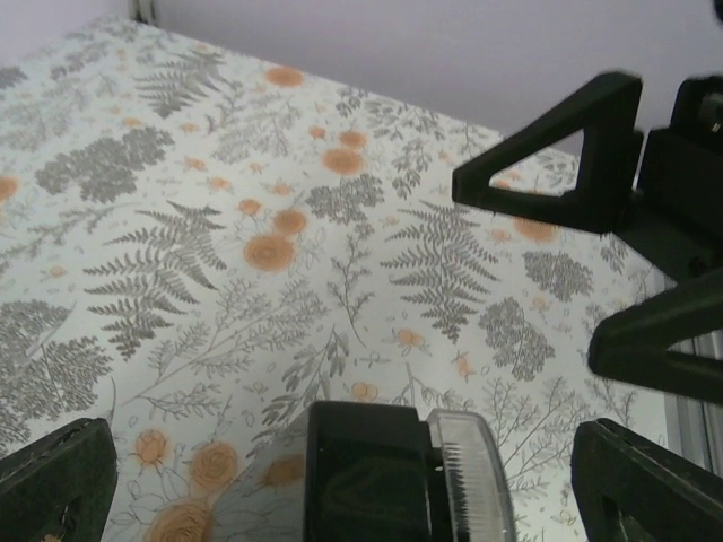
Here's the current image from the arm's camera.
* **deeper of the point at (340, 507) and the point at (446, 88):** The point at (446, 88)
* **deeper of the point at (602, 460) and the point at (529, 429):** The point at (529, 429)
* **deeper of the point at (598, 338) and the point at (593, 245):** The point at (593, 245)
